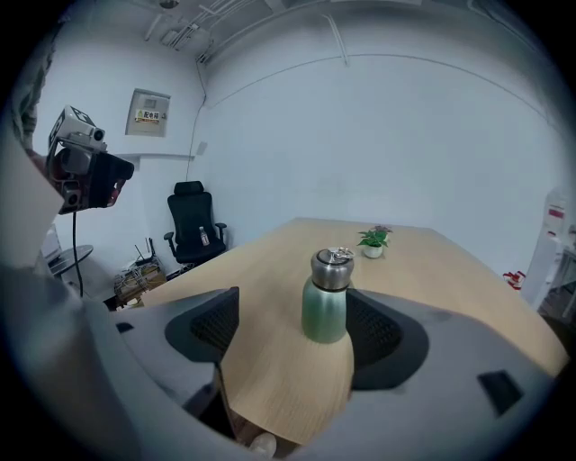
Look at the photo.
- what's the real distance the lid seen at (331, 269) to the surface at (264, 227)
Answer in centimeters. No need to be exact. Say it as you would aloud.
- one hundred twenty-three centimetres
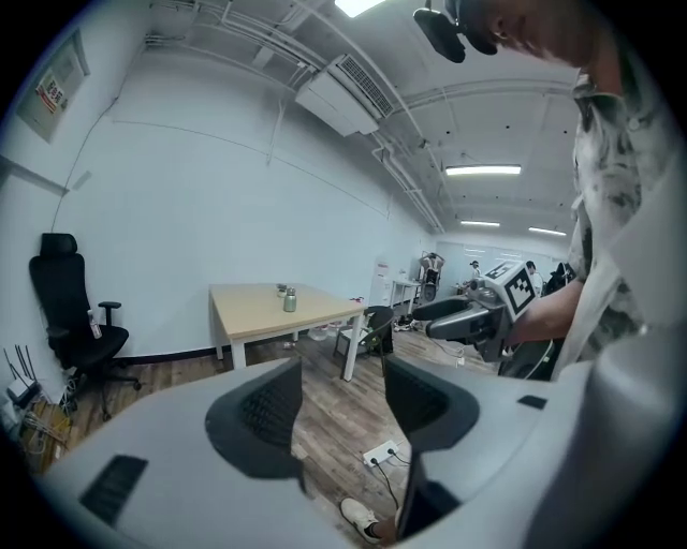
- what's the real distance the travel cup seen at (288, 301) to the surface at (246, 138)
Answer in centimeters. No need to be exact. Say it as you would aloud.
- one hundred seventy-three centimetres
